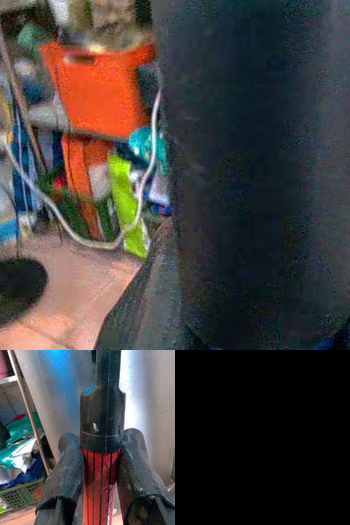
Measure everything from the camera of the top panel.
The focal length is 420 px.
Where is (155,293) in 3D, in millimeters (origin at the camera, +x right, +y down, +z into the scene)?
(-3, 18, 63)

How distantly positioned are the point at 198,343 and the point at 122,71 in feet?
2.94

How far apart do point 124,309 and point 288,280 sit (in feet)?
0.09

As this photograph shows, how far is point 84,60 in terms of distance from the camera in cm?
97.4

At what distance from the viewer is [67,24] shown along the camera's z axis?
3.794 ft

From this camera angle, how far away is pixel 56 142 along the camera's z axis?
122.5 centimetres

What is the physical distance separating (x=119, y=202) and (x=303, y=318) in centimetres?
110.3

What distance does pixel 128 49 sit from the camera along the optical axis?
911mm

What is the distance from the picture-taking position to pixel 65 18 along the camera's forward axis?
3.773ft

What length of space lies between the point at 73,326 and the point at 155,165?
1.586 ft

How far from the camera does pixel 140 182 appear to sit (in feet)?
3.42

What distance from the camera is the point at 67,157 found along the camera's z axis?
1.17 m

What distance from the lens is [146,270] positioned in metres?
0.07

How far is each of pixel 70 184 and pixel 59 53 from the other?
0.37 meters

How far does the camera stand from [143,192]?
1.03 metres

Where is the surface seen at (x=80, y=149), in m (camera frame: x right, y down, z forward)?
(-0.246, -0.066, 1.114)

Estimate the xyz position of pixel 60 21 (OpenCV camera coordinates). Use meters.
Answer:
(-0.305, -0.414, 1.163)

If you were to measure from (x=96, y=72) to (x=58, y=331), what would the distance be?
2.118ft
